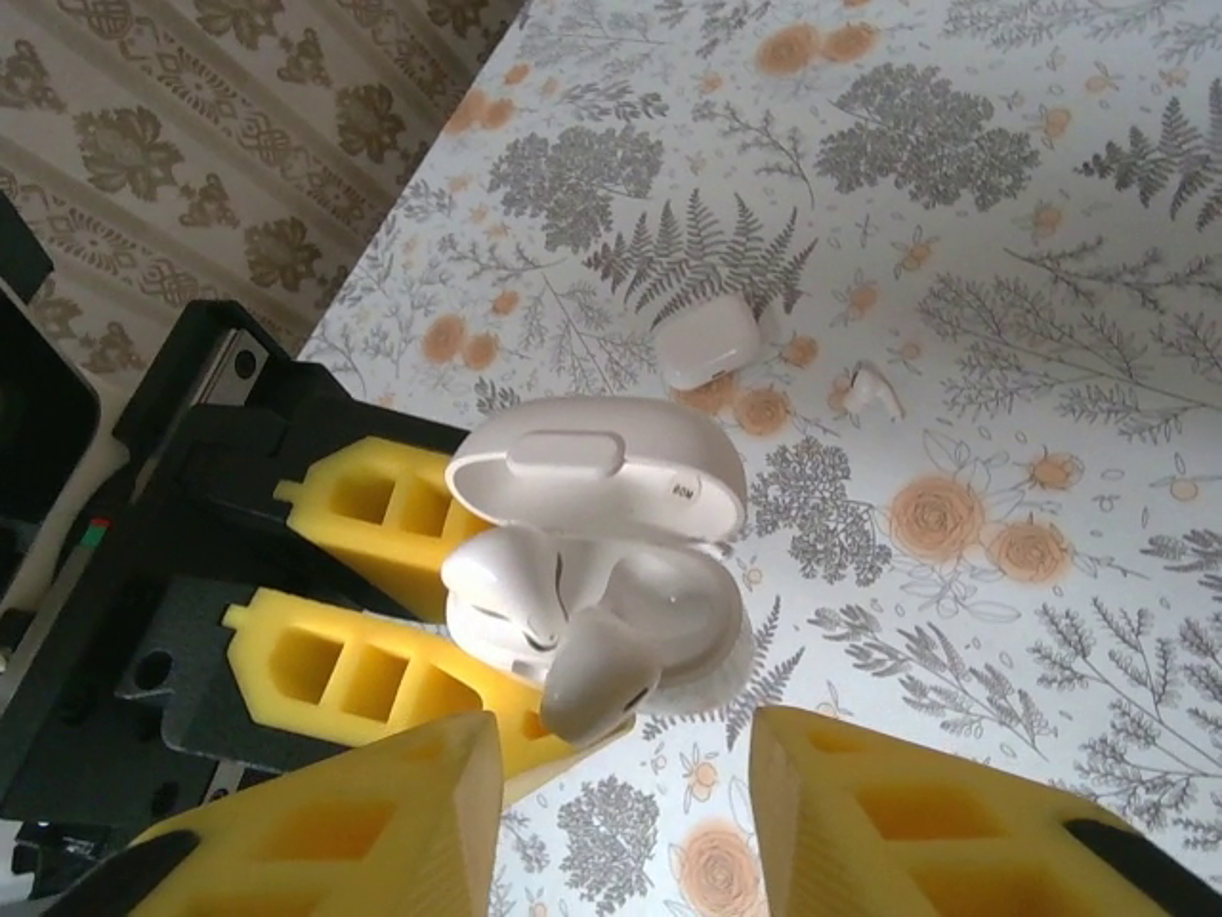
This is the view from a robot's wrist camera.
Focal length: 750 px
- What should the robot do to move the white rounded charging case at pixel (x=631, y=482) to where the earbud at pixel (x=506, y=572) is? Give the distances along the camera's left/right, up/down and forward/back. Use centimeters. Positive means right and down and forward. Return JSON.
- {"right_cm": -1.7, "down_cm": 1.2, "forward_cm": 0.2}
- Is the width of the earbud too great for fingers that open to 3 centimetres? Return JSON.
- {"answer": false}
